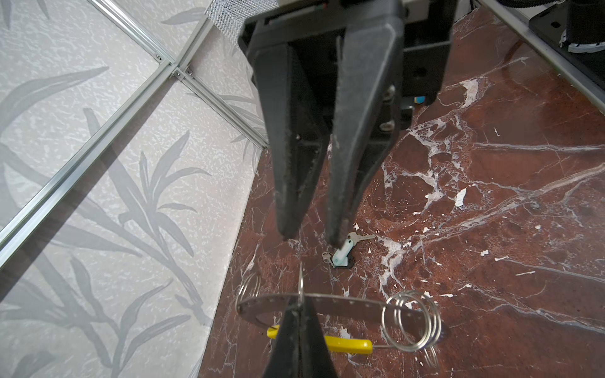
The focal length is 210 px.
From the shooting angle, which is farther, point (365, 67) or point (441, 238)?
point (441, 238)

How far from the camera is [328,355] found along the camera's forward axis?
63mm

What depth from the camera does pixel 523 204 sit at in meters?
0.24

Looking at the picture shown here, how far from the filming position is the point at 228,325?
477 millimetres

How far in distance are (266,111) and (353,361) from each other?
321 mm

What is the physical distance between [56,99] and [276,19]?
634 millimetres

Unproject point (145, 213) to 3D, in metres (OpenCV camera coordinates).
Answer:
(-0.384, 0.058, 0.520)

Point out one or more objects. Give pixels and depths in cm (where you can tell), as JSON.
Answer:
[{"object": "keyring", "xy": [342, 257]}, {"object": "table", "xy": [491, 229], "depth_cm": 25.4}]

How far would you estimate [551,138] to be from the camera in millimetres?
258

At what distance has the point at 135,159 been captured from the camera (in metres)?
0.54

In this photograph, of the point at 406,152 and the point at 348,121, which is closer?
the point at 348,121

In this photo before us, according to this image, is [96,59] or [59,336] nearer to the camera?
[59,336]

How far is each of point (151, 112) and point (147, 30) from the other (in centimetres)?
23.7

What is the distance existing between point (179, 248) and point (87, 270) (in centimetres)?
17.1

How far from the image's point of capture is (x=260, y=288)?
468mm

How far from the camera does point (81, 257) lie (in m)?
0.42

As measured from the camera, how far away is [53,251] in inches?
15.38

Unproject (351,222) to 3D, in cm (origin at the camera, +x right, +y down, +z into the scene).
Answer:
(2.3, 1.4, 9.6)
